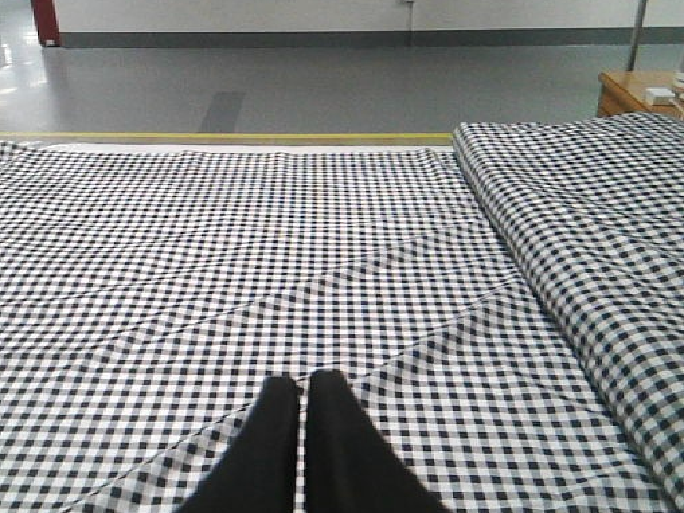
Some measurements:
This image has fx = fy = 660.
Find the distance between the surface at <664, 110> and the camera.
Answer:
About 171.7 centimeters.
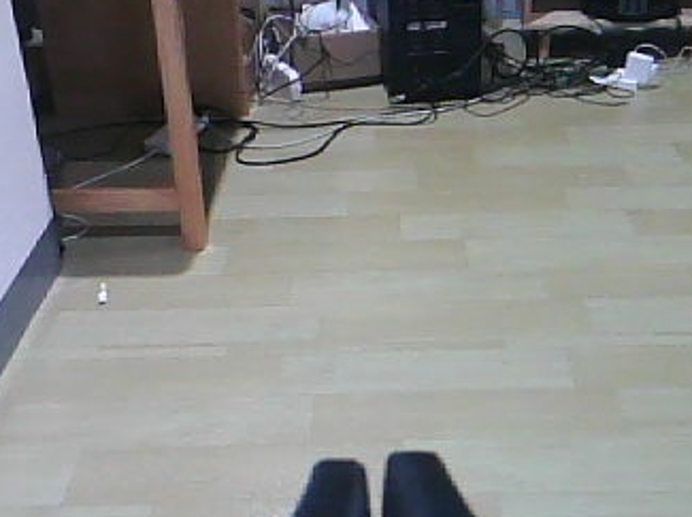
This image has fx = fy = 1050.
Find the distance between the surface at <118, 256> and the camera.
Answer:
About 216.1 centimeters.
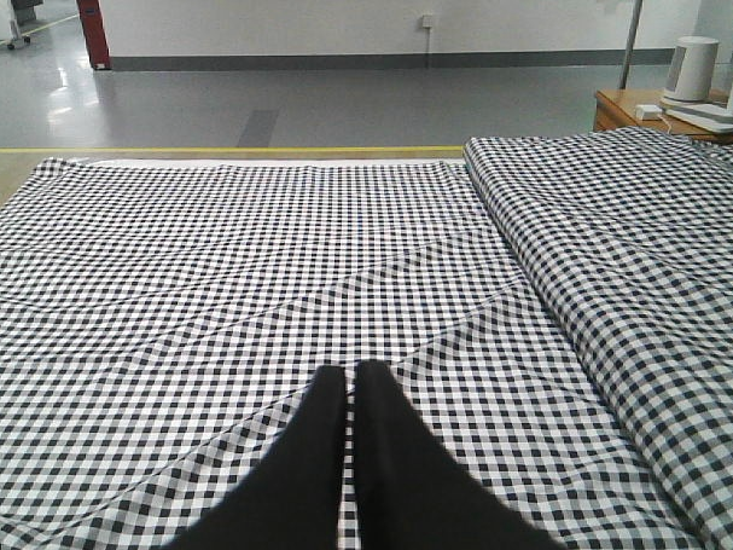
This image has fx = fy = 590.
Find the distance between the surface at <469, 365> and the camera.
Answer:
About 80.9 centimeters.
